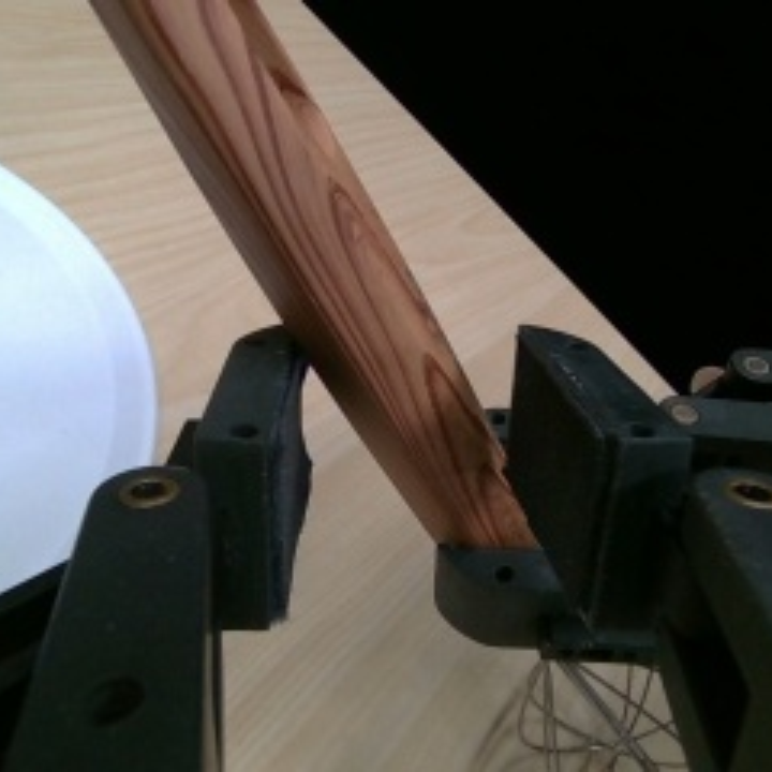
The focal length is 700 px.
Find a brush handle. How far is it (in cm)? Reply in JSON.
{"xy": [246, 127], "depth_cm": 8.3}
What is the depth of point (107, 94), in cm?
31.4
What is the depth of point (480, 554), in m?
0.12
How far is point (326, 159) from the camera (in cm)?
8.8
